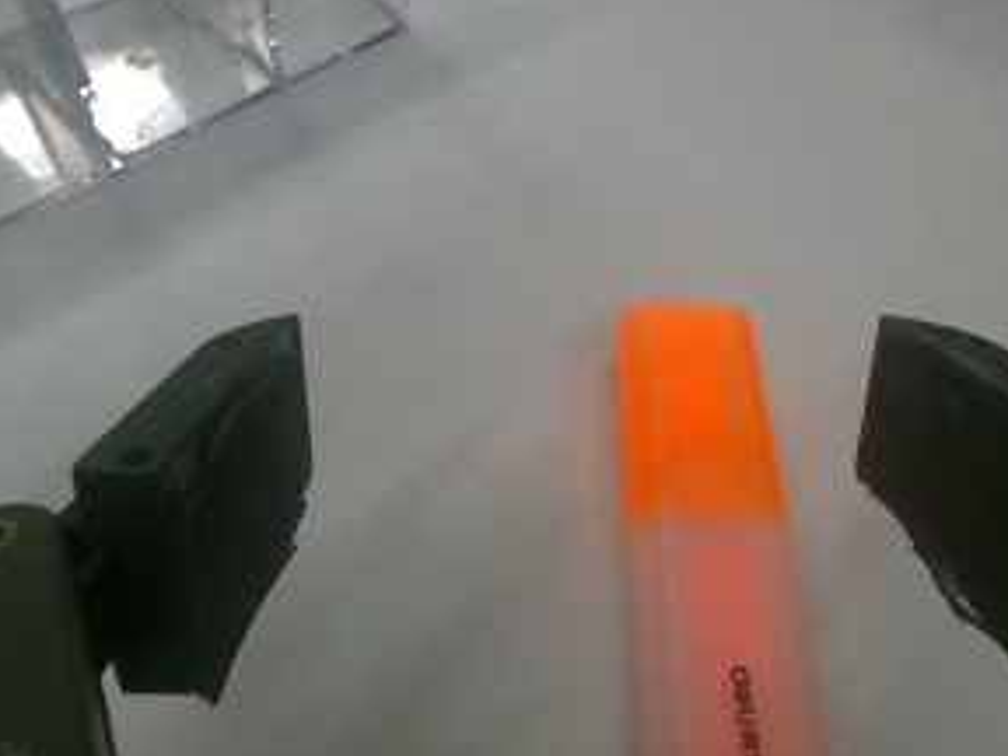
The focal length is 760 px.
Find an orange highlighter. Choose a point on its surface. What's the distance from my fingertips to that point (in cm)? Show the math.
Where the fingertips would meet: at (572, 400), depth ≈ 11.4 cm
Orange highlighter: at (726, 670), depth ≈ 10.1 cm
Ahead = object depth - fingertip depth = 10.1 - 11.4 = -1.3 cm
Right of the fingertips ≈ 2.0 cm
Down from the fingertips ≈ 3.5 cm
Total distance = √(ahead² + right² + down²) = √((-1.3)² + 2.0² + 3.5²) = 4.2 cm
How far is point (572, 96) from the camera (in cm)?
19.1
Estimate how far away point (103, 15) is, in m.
0.178
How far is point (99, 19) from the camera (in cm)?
17.7
